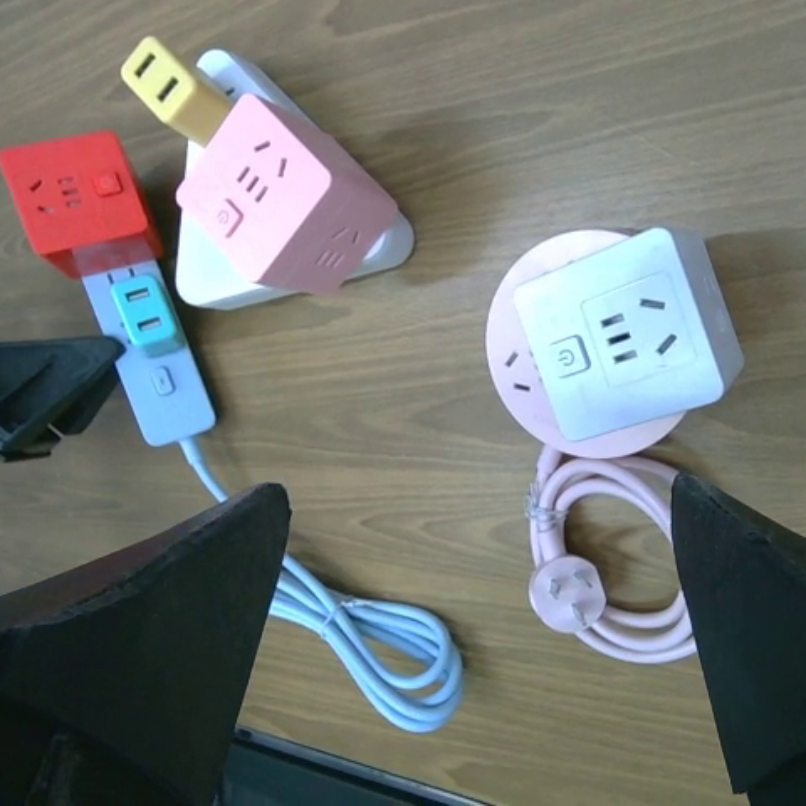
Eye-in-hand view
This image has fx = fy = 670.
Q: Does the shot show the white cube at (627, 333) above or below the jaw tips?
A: Above.
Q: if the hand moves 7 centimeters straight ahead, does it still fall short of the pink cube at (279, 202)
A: Yes.
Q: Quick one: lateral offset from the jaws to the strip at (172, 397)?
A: 20.5 centimeters left.
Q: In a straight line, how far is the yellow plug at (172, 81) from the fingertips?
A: 26.8 centimeters.
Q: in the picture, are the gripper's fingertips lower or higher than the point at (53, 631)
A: Higher.
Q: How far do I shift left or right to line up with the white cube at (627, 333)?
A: 4.7 centimeters right.
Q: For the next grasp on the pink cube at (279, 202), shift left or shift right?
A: Left.
